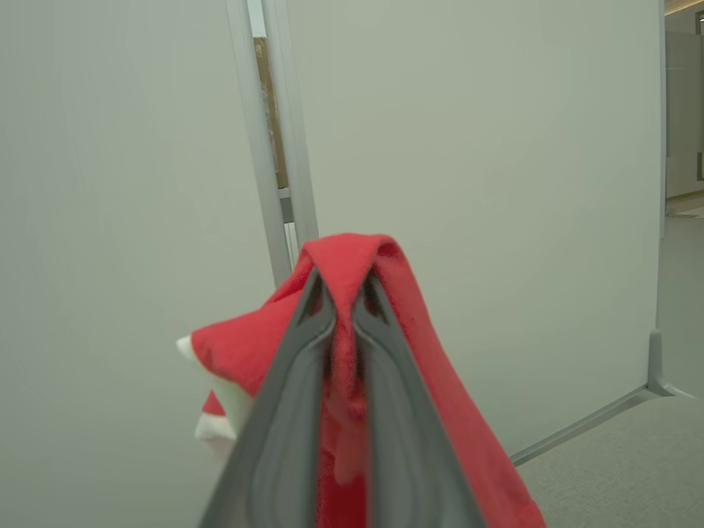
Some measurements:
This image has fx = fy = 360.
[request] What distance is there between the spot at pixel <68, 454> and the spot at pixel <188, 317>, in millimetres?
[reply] Estimated: 265 mm.
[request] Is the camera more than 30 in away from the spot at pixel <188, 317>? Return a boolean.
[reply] False
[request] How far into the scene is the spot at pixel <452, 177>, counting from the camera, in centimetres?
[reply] About 68.0 cm.
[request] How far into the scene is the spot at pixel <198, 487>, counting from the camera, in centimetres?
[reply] About 59.2 cm from the camera.
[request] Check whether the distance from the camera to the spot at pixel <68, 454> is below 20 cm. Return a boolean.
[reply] False
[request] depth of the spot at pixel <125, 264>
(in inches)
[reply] That's 19.8 in.
